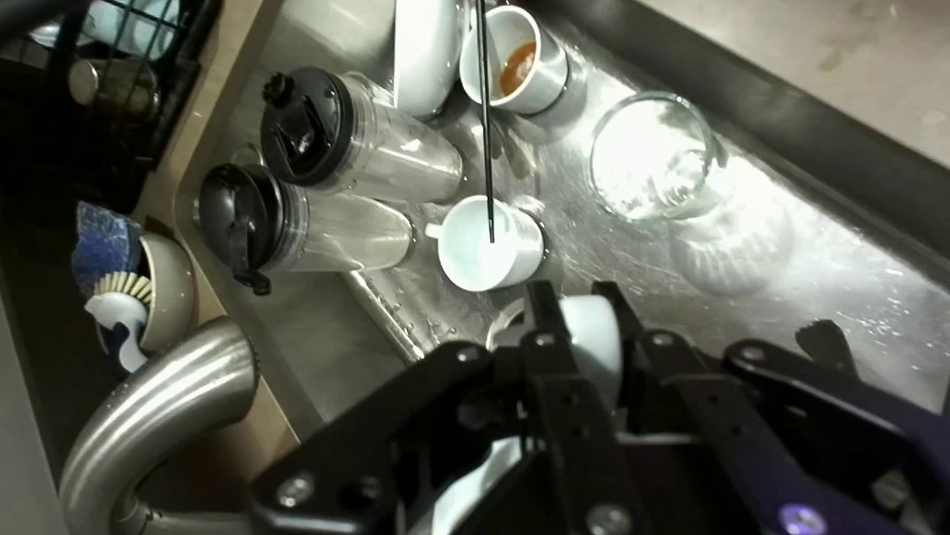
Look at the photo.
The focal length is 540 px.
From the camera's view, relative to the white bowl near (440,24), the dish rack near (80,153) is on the left.
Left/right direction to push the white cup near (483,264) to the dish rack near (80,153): left.
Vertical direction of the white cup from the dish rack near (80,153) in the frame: down
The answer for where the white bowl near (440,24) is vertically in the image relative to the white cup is up.
